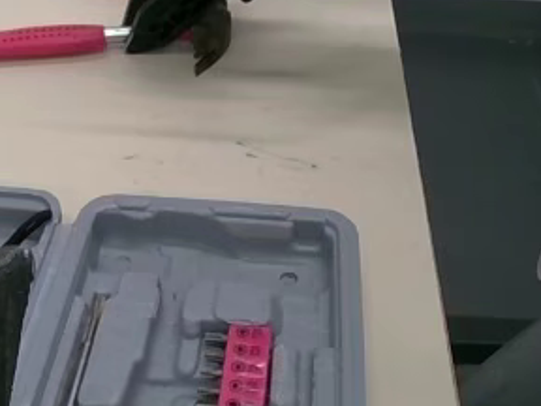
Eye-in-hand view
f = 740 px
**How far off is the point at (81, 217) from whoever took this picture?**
approx. 31.0 centimeters

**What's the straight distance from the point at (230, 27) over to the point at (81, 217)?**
approx. 18.7 centimeters

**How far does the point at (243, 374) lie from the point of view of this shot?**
approx. 26.2 centimeters

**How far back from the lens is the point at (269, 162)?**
approx. 37.6 centimeters

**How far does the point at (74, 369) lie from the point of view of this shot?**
approx. 26.4 centimeters

